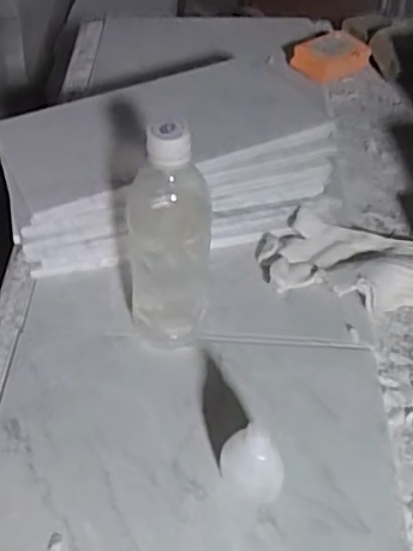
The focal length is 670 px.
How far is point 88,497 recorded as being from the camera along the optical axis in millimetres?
479

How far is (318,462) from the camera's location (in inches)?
20.00

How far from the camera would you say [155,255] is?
486 mm

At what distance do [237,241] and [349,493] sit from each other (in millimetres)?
257

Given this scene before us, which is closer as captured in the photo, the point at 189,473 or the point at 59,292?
the point at 189,473

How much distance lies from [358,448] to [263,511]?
91 mm

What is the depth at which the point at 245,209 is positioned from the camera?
25.63 inches

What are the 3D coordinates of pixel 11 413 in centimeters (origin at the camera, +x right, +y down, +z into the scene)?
(-15.6, 11.0, 52.7)

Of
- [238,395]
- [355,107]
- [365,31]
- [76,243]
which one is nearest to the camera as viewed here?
[238,395]

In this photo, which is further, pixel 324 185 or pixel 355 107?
pixel 355 107

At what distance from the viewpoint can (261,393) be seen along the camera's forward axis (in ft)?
1.80

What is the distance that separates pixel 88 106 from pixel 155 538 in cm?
41.8

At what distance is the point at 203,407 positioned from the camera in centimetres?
54.1

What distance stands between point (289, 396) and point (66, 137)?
1.037 ft

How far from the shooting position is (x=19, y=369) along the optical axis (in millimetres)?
560

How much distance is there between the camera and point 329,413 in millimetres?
539

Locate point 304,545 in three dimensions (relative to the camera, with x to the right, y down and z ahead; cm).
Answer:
(6.5, 18.3, 47.3)

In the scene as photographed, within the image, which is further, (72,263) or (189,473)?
(72,263)

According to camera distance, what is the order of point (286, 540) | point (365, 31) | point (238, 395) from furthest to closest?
point (365, 31) → point (238, 395) → point (286, 540)

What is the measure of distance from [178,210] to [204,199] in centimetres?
2.3

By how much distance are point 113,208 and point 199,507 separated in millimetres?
267

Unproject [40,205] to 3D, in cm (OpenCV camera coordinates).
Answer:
(-14.3, -6.0, 56.4)

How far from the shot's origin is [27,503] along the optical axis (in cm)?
48.0
